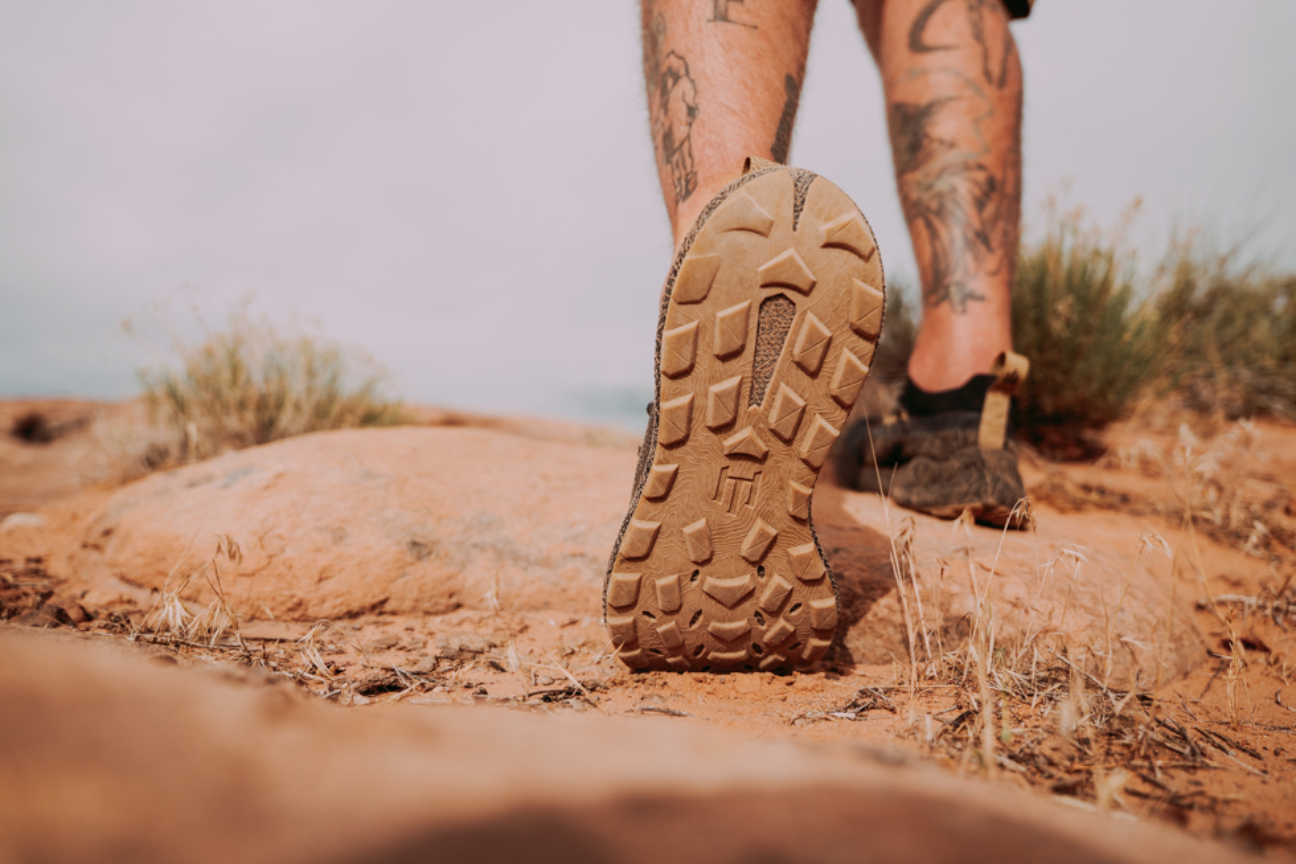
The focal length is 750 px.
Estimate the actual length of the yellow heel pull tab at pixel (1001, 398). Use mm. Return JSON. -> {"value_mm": 70}
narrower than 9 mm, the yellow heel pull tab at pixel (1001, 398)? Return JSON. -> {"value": false}
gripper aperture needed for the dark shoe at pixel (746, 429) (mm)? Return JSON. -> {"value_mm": 88}
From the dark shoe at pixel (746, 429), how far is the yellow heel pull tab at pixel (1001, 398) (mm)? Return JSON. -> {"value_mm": 264}
